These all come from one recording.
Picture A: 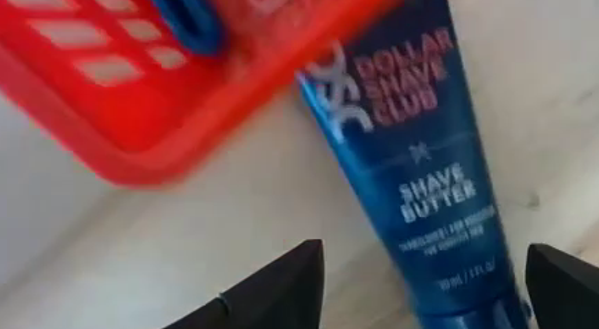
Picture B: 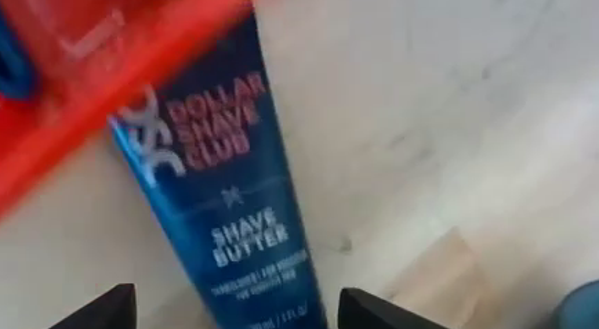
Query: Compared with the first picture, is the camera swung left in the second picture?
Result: no
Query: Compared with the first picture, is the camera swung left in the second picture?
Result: no
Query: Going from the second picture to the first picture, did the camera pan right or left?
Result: left
